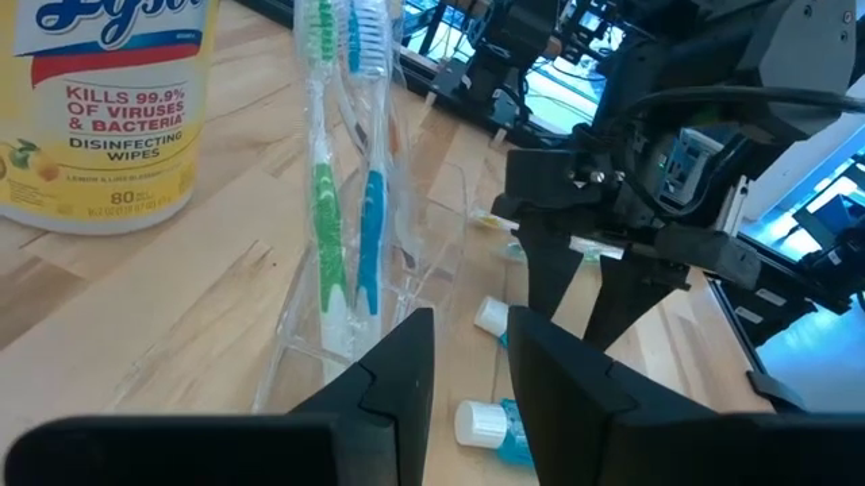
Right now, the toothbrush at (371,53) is 11.0 cm from the gripper tips.
